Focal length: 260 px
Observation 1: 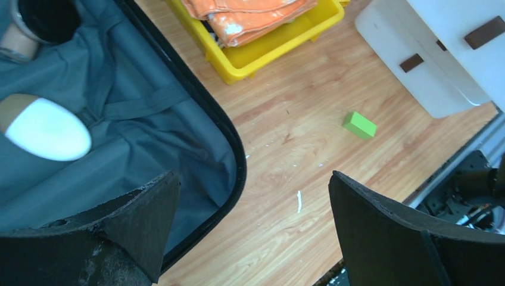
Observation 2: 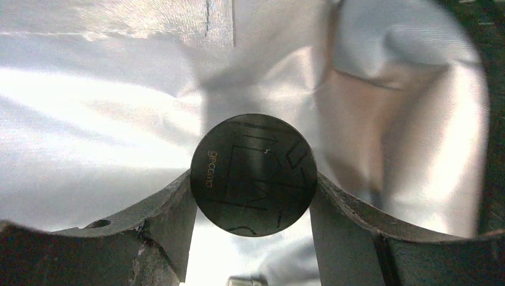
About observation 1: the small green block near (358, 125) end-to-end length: 58 millimetres
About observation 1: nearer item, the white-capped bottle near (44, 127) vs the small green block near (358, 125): the white-capped bottle
